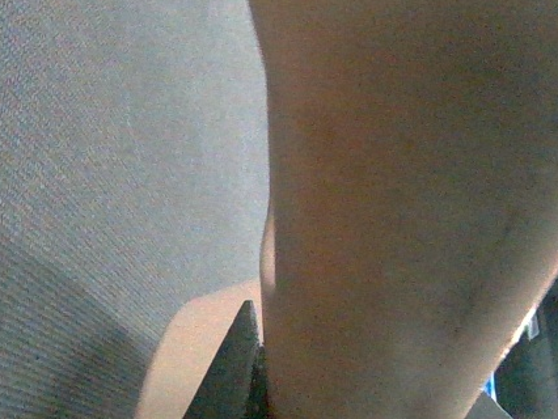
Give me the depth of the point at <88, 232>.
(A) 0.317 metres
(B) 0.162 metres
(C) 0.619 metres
B
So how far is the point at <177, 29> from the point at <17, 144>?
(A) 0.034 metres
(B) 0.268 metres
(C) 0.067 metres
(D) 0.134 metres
D
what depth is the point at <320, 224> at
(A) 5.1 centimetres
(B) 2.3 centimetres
A
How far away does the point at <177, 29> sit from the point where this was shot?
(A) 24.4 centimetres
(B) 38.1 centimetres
A
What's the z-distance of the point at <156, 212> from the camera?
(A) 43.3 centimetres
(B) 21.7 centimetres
B
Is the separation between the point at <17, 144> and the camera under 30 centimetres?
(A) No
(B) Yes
B
